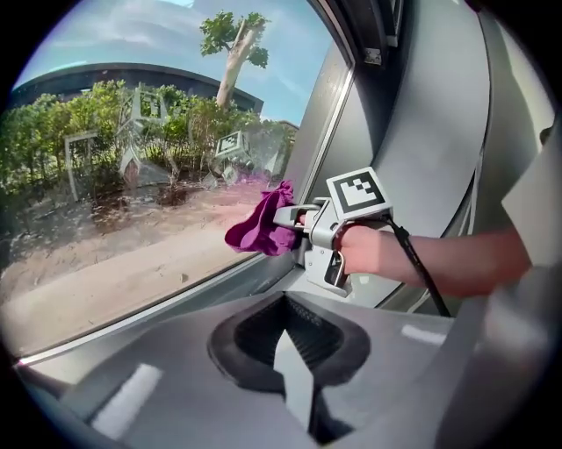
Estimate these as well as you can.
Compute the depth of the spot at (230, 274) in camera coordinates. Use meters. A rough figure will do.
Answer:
0.29 m
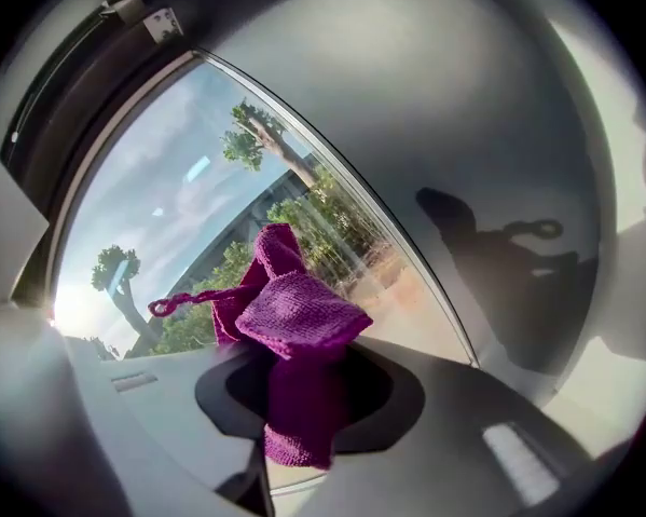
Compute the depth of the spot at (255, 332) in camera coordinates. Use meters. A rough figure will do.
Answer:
0.07 m
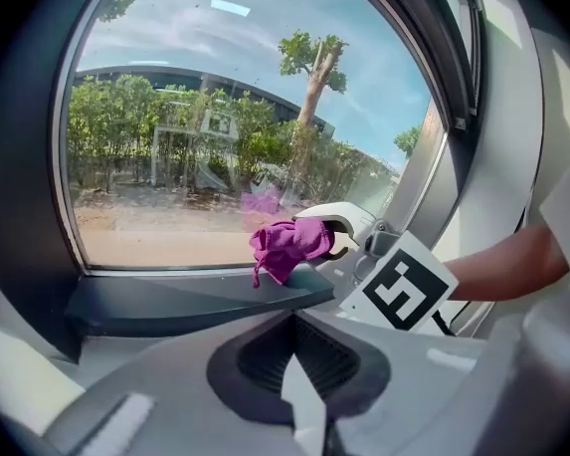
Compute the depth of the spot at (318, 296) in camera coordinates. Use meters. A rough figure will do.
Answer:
0.25 m
